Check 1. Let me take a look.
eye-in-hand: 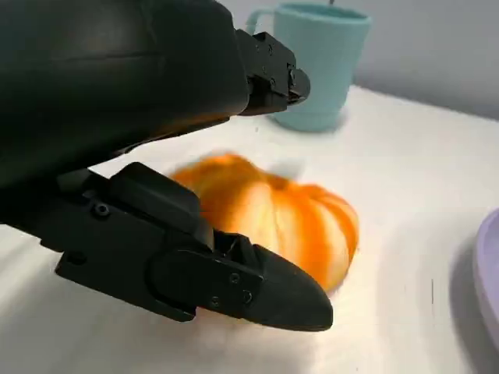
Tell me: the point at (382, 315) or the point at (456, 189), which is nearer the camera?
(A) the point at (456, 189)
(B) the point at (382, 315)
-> B
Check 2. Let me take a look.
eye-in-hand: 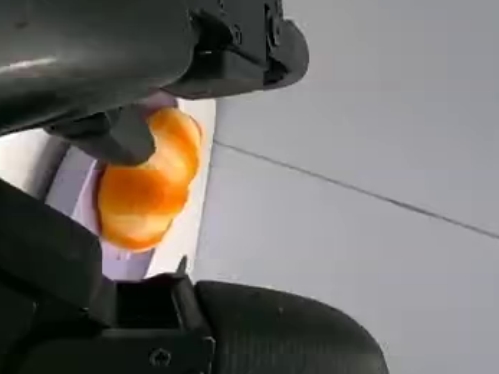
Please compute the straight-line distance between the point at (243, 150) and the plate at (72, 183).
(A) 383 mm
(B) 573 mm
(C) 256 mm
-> A
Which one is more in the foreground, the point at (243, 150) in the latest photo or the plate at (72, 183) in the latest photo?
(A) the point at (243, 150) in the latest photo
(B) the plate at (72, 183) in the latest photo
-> B
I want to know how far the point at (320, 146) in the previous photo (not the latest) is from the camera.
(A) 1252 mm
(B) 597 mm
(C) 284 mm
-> C
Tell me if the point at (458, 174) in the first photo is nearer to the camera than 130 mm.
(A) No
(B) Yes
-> A
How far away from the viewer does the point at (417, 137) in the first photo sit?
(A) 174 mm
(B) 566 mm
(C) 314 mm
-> C
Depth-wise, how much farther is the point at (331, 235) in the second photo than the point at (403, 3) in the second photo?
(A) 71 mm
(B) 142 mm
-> B
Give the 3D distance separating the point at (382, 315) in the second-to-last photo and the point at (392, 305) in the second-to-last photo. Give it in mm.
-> 9 mm.
